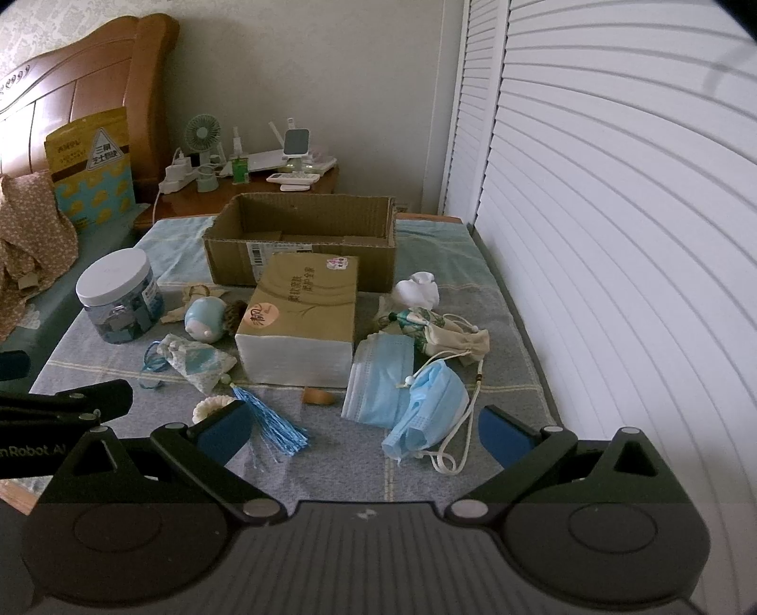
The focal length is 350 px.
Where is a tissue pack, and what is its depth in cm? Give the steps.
Pixel: (297, 326)
Edge pixels: (245, 311), (355, 320)
Span in pixels = √((355 - 245)² + (320 - 311)²) = 110 px
Actual span ≈ 9.4 cm
Depth = focal length · actual span / span in pixels = 350 · 9.4 / 110 = 29.9 cm
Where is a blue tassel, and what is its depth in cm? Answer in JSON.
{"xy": [272, 418], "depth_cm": 27.4}
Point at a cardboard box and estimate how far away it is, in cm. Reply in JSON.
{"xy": [303, 246], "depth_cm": 37.0}
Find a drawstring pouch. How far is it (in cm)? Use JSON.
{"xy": [450, 336], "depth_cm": 29.8}
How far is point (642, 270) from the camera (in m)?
0.194
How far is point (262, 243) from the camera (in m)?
0.368
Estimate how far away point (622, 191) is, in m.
0.207
